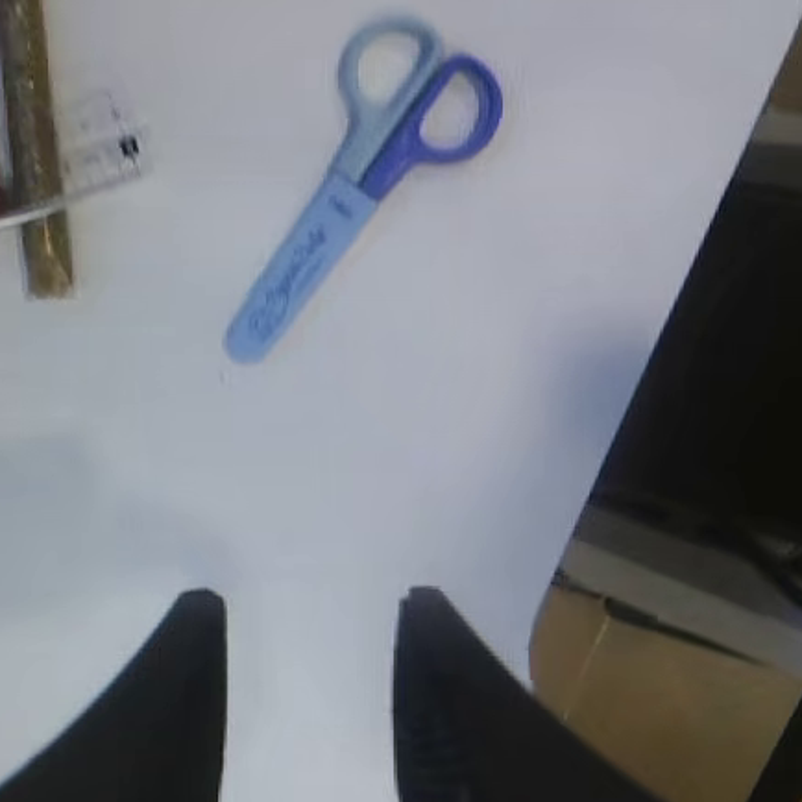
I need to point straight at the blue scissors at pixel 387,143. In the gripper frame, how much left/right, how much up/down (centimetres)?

2.6 centimetres right / 5.2 centimetres up.

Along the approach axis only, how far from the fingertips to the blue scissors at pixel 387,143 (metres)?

0.203 metres.

